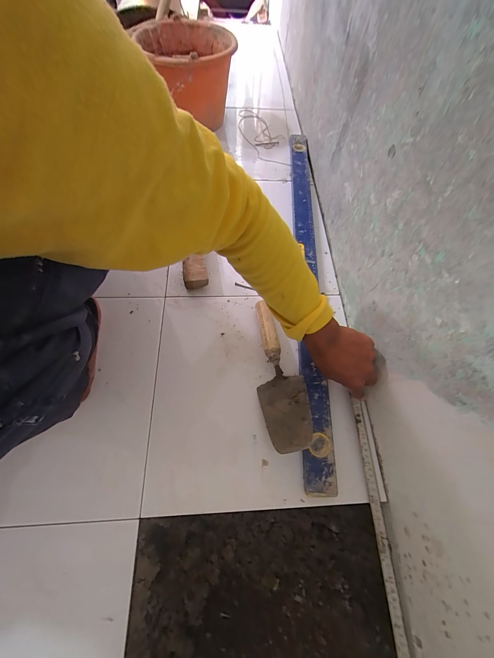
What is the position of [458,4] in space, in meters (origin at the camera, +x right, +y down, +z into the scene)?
(0.233, -0.358, 0.270)

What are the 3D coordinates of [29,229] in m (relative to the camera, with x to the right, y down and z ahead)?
(-0.127, -0.058, 0.142)

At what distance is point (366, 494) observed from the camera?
406 millimetres

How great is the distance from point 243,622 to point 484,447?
0.42 m

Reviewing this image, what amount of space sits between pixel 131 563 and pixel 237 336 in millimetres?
393

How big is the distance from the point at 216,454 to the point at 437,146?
21.47 inches

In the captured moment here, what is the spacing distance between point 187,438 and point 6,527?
28.7 cm

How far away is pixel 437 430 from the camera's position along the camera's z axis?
304 mm

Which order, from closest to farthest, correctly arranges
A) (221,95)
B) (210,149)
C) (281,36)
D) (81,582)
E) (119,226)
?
(119,226) → (210,149) → (81,582) → (221,95) → (281,36)

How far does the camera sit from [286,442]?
383 mm

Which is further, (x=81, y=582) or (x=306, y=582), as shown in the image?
(x=306, y=582)

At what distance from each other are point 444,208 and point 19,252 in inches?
16.28

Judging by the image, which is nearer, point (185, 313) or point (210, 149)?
point (210, 149)

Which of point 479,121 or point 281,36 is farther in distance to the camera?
point 281,36

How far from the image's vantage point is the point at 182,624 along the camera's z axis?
36.3 cm

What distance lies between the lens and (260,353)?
501mm

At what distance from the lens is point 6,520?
0.37 meters

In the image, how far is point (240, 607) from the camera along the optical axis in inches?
14.83

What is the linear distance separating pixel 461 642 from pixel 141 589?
1.304 feet

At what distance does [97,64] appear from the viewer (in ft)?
0.37

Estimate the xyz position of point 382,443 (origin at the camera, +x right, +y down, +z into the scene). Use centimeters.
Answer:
(23.4, 19.7, 42.2)

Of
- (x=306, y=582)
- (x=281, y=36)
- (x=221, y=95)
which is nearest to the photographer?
(x=306, y=582)

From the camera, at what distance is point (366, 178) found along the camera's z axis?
45.5cm
